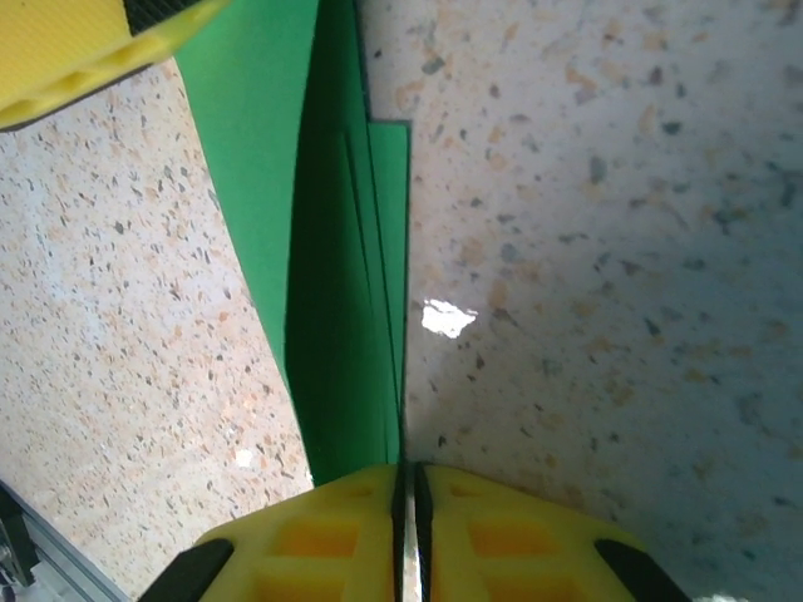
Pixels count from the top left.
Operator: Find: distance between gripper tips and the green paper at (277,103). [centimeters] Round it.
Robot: 7 cm.
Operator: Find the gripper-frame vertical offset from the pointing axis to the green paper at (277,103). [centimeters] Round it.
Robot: Up: 7 cm.
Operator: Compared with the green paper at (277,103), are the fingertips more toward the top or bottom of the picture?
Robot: Bottom.
